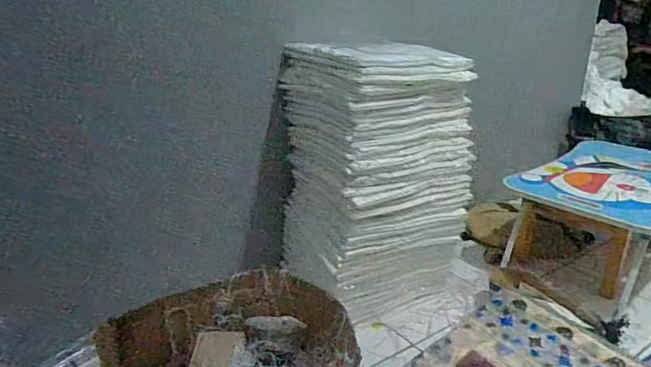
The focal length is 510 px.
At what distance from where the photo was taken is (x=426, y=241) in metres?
1.184

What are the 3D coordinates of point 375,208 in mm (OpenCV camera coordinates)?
(105, 52, 1071)

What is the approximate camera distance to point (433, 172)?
1113 millimetres

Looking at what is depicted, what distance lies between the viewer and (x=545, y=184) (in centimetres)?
131.2

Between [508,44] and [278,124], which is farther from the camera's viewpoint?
[508,44]

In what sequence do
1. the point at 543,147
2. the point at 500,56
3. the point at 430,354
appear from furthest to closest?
1. the point at 543,147
2. the point at 500,56
3. the point at 430,354

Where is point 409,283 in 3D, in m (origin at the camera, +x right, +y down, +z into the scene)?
(0.199, 0.237, 1.206)

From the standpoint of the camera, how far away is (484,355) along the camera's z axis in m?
0.547

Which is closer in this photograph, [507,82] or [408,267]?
[408,267]

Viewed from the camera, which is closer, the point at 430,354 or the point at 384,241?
the point at 430,354

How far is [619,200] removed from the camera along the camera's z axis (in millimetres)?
1235

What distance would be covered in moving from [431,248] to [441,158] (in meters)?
0.226

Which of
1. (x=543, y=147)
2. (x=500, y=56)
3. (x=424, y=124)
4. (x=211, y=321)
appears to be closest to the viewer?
(x=211, y=321)

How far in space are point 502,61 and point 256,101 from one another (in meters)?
1.049

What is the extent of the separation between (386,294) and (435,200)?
24.6 cm

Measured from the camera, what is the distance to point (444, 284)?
125.7 cm

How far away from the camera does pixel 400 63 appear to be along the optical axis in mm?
1025

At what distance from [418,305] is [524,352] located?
0.709 m

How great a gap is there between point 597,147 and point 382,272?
0.916 metres

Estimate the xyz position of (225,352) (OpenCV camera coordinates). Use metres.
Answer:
(-0.146, 0.247, 0.742)

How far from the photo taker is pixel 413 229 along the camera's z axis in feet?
3.777

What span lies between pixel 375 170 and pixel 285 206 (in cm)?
32.2

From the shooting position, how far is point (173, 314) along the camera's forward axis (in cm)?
75.1
